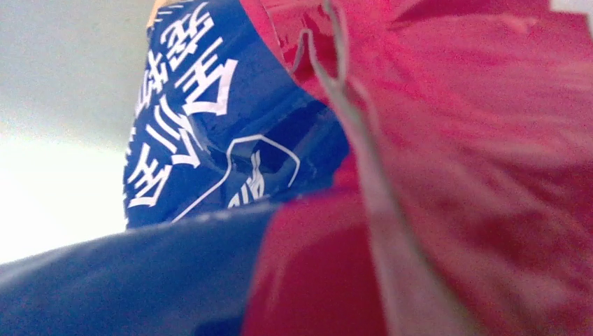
the spot at pixel (129, 18) range from camera (cm):
17.7
depth reading for the spot at pixel (121, 71) (cm):
17.7
the spot at pixel (126, 110) camera range (cm):
18.0
estimated 3D distance, the spot at pixel (126, 110) to the spot at pixel (63, 93) (cm):
3.1
sensor-to-spot at pixel (63, 93) distance (cm):
15.7
the spot at pixel (129, 78) depth estimate (cm):
18.0
the spot at pixel (17, 32) ↔ the spot at pixel (123, 92) distance (cm):
5.0
